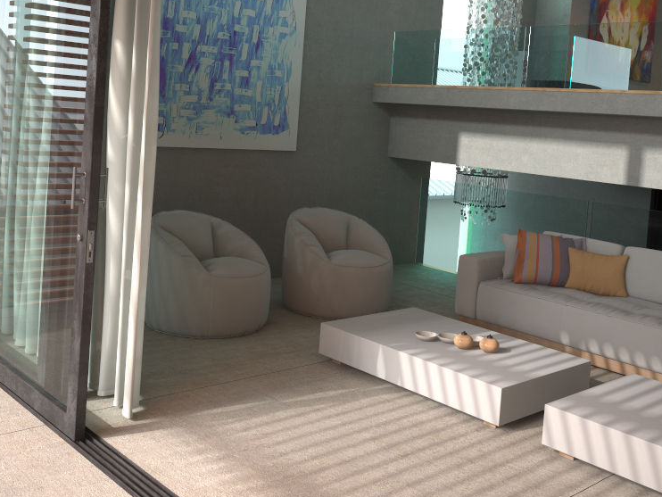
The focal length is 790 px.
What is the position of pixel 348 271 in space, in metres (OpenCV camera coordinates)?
(0.14, 0.18, 6.23)

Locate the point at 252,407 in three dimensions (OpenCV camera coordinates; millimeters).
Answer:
(-422, 844, 4400)

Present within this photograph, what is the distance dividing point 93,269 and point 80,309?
19 cm

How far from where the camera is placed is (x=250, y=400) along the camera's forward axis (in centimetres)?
450

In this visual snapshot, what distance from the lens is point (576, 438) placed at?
3.87 meters

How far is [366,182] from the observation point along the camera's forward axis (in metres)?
8.31

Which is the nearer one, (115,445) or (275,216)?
(115,445)

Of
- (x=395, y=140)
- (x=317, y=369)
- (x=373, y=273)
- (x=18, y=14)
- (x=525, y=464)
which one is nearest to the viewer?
(x=525, y=464)

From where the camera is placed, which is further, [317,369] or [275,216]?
[275,216]

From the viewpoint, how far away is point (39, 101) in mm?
4078

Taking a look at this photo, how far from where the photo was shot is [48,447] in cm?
382

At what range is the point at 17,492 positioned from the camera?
3394 millimetres

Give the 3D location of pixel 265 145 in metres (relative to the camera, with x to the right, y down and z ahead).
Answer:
(-0.61, -0.96, 7.31)

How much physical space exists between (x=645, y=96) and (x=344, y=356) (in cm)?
311

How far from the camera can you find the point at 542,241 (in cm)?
619

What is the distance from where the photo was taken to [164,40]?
6.44 metres

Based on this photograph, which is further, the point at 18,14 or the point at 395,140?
the point at 395,140

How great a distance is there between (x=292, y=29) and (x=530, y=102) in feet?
7.61

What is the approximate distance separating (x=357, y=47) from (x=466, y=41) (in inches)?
44.8

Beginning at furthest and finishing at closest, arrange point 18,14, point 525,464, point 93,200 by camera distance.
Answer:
point 18,14, point 525,464, point 93,200

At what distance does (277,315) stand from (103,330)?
2151mm

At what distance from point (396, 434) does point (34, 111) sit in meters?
2.51

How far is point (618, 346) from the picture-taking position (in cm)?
531
